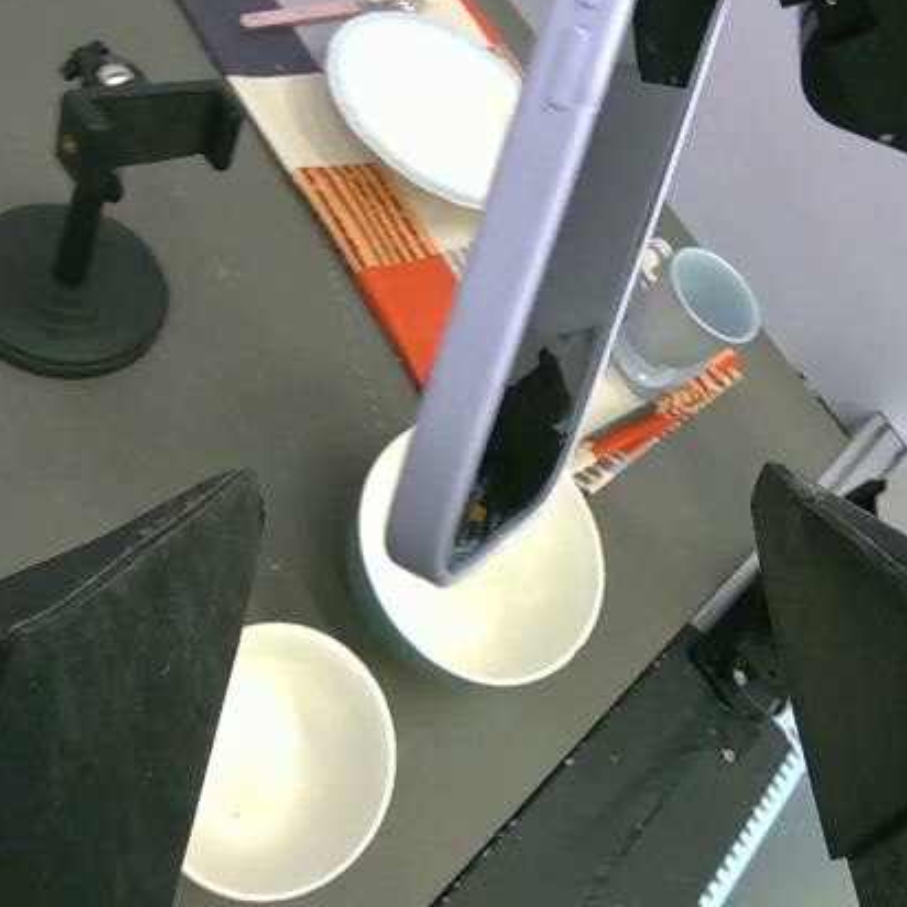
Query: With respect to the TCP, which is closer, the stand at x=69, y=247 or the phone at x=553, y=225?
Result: The phone
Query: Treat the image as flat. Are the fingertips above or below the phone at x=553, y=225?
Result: Below
